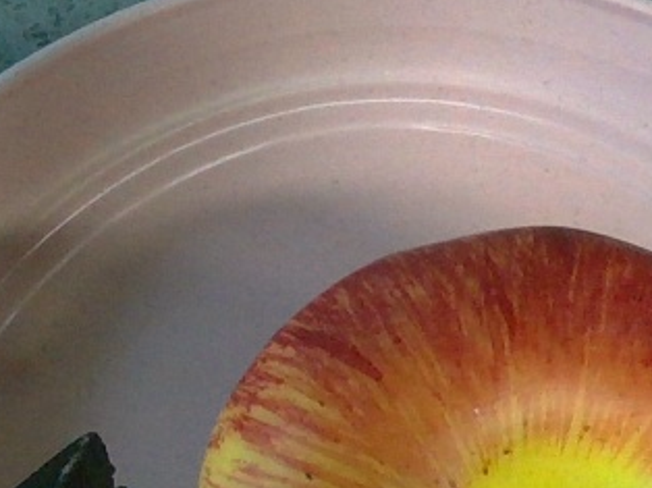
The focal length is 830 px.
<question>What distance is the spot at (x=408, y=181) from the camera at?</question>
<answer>It's roughly 15.2 centimetres from the lens.</answer>
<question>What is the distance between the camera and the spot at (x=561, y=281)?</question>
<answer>7.8 centimetres, roughly.</answer>
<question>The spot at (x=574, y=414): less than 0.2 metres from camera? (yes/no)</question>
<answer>yes</answer>
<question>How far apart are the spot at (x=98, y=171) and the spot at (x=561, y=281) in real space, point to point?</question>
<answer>They're about 9.2 centimetres apart.</answer>
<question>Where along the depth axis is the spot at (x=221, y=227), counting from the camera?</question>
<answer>About 15.0 centimetres from the camera.</answer>
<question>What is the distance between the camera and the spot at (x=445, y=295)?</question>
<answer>That's 7.8 centimetres.</answer>
